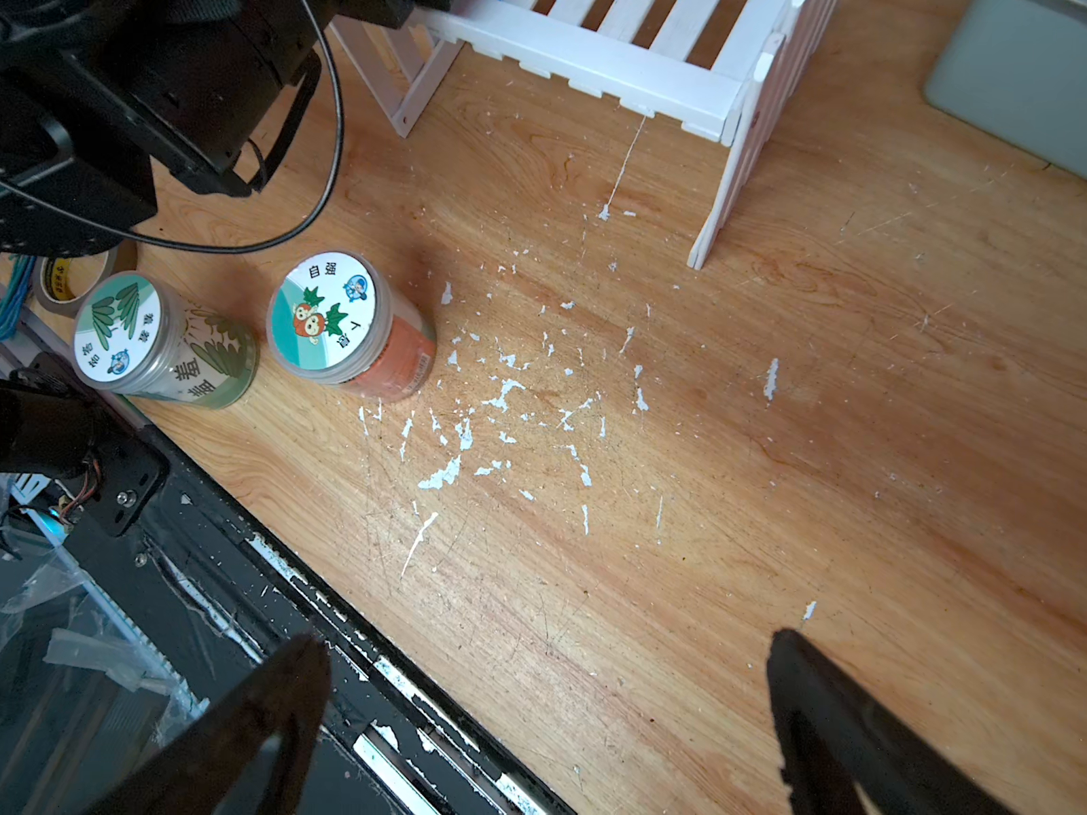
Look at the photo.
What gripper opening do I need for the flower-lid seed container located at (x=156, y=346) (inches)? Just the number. 2.9
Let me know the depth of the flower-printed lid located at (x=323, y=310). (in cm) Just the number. 29.5
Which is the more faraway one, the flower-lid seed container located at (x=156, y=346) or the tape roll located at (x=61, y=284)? tape roll
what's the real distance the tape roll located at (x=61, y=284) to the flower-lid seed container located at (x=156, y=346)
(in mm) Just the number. 263
